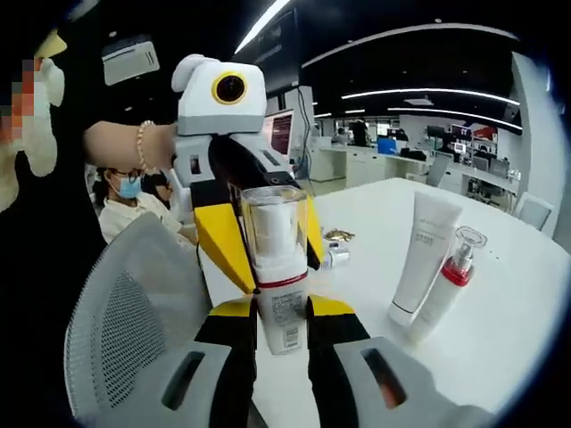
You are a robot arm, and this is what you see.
What's the distance from my viewpoint to pixel (x=339, y=156)? (Unit: m) Round it.
Roughly 3.7 metres.
What's the distance from my viewpoint to pixel (x=359, y=231)? (Unit: m) Round it.
Roughly 0.5 metres.
What's the distance from my viewpoint to pixel (x=410, y=85)? (Unit: m) Round it.
Roughly 3.0 metres.
What's the distance from my viewpoint to pixel (x=359, y=91)? (Unit: m) Round it.
Roughly 4.1 metres.
